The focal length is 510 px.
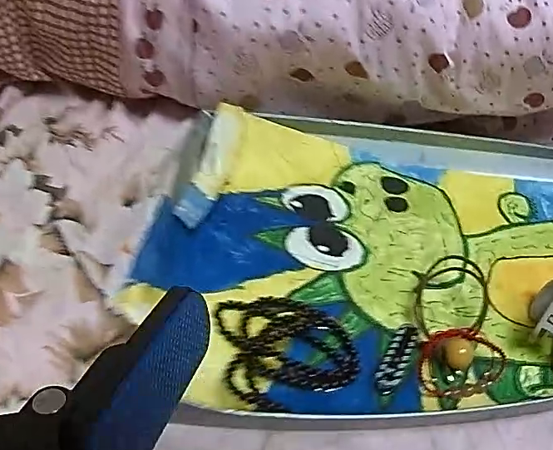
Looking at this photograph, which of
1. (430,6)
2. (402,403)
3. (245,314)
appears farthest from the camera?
(430,6)

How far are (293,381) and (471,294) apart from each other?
0.469 ft

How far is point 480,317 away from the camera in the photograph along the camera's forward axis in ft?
1.05

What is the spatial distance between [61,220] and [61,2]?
0.572 feet

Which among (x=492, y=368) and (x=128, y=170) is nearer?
(x=492, y=368)

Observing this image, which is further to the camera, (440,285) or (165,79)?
(165,79)

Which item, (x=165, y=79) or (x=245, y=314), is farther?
(x=165, y=79)

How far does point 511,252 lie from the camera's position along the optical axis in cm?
36.5

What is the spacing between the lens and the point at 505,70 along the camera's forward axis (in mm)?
358

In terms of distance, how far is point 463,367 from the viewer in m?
0.28

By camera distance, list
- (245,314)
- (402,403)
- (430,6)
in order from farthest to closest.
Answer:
1. (430,6)
2. (245,314)
3. (402,403)

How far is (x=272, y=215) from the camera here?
37.7 centimetres

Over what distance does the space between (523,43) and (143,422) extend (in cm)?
36.9

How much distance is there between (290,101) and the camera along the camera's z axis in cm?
41.1

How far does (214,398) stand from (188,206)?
5.24 inches

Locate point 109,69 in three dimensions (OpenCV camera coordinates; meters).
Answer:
(-0.150, -0.125, 0.413)

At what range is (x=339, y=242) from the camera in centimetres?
36.4

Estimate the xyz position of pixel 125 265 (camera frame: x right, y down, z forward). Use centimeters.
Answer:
(-10.1, 2.9, 32.9)

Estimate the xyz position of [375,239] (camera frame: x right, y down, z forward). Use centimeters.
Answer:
(7.2, 1.1, 36.8)

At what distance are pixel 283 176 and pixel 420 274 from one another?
0.13m

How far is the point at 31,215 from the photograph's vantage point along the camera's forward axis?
350mm

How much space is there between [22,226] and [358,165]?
0.27 m

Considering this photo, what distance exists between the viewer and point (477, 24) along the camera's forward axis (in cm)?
33.8
